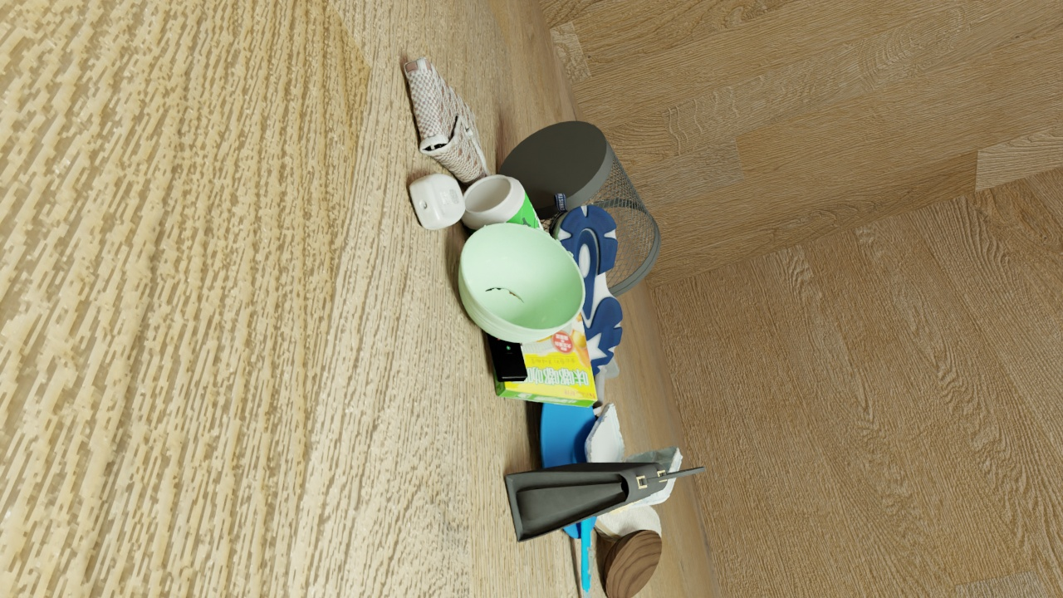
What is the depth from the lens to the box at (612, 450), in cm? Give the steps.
Edge pixels: (589, 432), (672, 489)
Actual size across the view: about 14.7 cm
Size in the image = sqrt((672 - 589)^2 + (489 - 432)^2) = 101 px
Focal length: about 760 px
Depth = focal length * actual size / size in the image = 760 * 14.7 / 101 = 110.6 cm
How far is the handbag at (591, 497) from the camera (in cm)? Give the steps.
Edge pixels: (509, 507), (704, 469)
Actual size across the view: about 22.5 cm
Size in the image = sqrt((704 - 509)^2 + (507 - 469)^2) = 199 px
Depth = focal length * actual size / size in the image = 760 * 22.5 / 199 = 85.9 cm
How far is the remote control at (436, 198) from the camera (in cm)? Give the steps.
Edge pixels: (429, 174), (446, 227)
Actual size across the view: about 6.3 cm
Size in the image = sqrt((446 - 429)^2 + (227 - 174)^2) = 56 px
Depth = focal length * actual size / size in the image = 760 * 6.3 / 56 = 85.5 cm
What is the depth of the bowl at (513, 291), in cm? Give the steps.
Edge pixels: (457, 283), (583, 283)
Actual size across the view: about 14.6 cm
Size in the image = 583 - 457 = 126 px
Depth = focal length * actual size / size in the image = 760 * 14.6 / 126 = 88.1 cm
